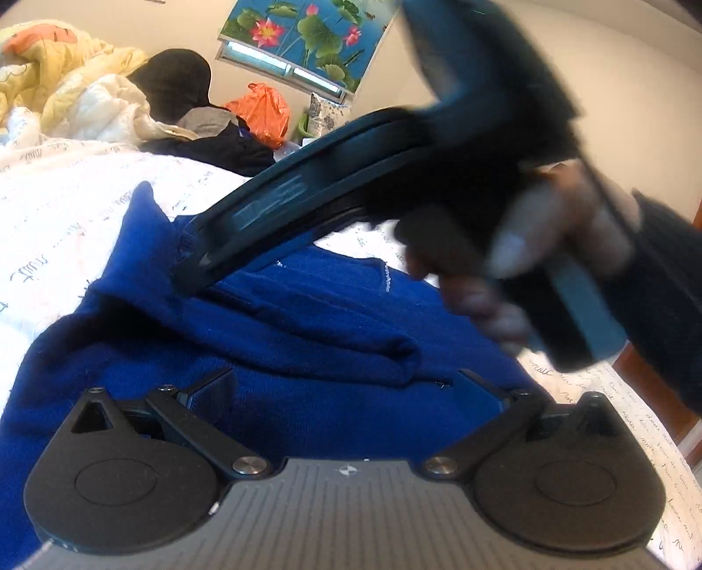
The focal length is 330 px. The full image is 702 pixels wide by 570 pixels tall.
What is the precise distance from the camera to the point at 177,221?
0.281 metres

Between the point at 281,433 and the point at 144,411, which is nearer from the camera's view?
the point at 144,411

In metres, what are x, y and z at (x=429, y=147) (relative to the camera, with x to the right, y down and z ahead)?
(0.026, -0.045, 0.092)

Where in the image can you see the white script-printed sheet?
(66, 219)

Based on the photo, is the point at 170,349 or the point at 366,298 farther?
the point at 366,298

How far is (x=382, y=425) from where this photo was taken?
7.17 inches

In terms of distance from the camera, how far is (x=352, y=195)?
0.101m

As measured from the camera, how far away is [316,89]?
7.089ft

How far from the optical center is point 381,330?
241 millimetres

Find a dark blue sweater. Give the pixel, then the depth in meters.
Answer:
[307,323], 0.221 meters

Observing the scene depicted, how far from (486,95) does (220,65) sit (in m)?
2.245

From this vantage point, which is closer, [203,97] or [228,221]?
[228,221]

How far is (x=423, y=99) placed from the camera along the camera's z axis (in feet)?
8.152

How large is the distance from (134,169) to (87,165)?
78mm

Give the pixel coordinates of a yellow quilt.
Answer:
(66, 87)

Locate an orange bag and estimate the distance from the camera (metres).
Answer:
(262, 108), 1.263 metres

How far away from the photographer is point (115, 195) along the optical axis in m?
0.301

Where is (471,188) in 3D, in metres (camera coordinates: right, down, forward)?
(0.045, -0.038, 0.106)

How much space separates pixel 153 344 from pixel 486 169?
0.179 meters

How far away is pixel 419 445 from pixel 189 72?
3.117 feet

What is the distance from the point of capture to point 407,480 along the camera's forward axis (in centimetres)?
5.6
